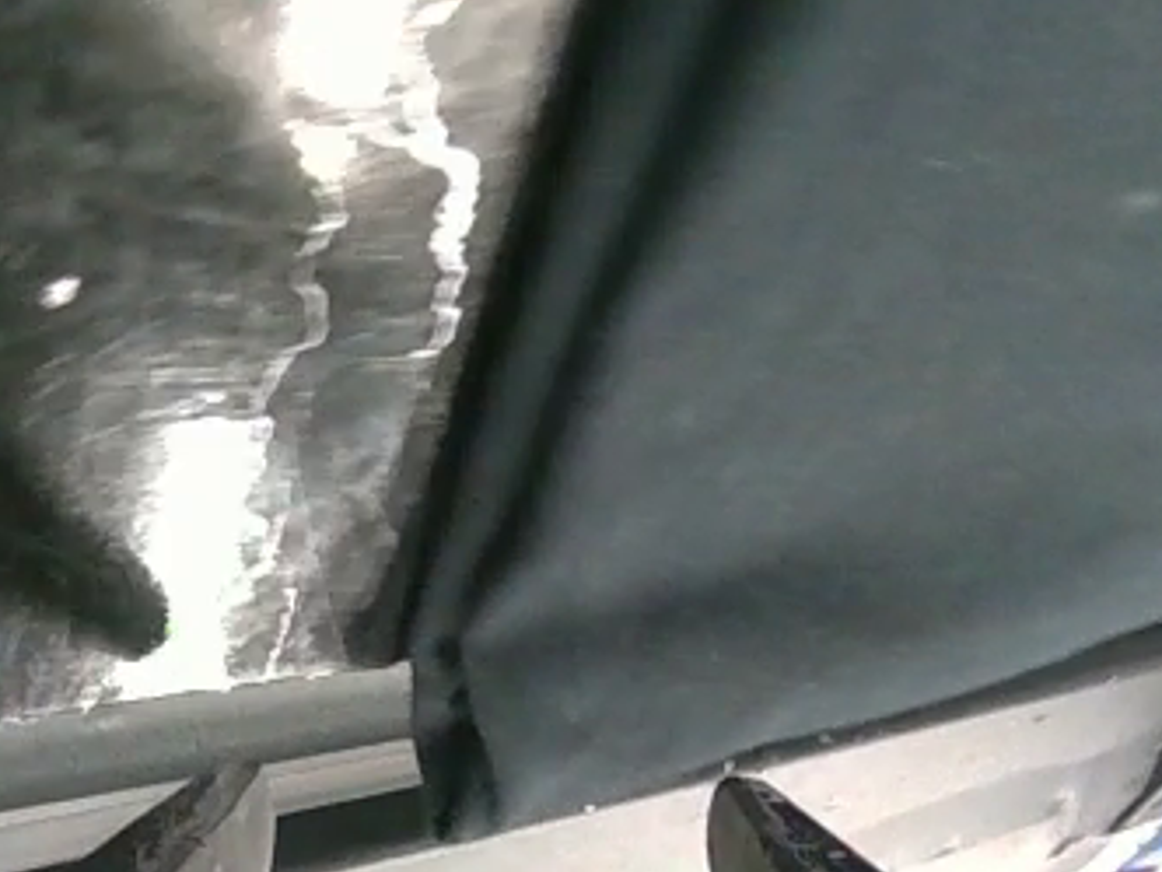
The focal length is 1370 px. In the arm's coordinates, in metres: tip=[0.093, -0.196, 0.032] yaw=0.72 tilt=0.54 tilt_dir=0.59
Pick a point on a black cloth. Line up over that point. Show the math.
Black cloth: at (1065, 169)
Spot straight below the gripper: (376, 624)
Error right in the image ≈ 0.087 m
Error up in the image ≈ 0.038 m
Image right, in the arm's axes = (cos(yaw), sin(yaw)) = (cos(0.72), sin(0.72)) = (0.752, 0.659)
Image up, in the arm's axes = (-sin(yaw), cos(yaw)) = (-0.659, 0.752)
Move = error right · image right + error up · image up = 0.087 · (0.752, 0.659) + 0.038 · (-0.659, 0.752) = (0.040, 0.086) m
Goal = tip + move = (0.093, -0.196) + (0.040, 0.086) = (0.133, -0.110) m
Length of the move = √(0.040² + 0.086²) = 0.095 m
Lined up before moving (within 0.02 m)? 0.095 ≥ 0.02, so no
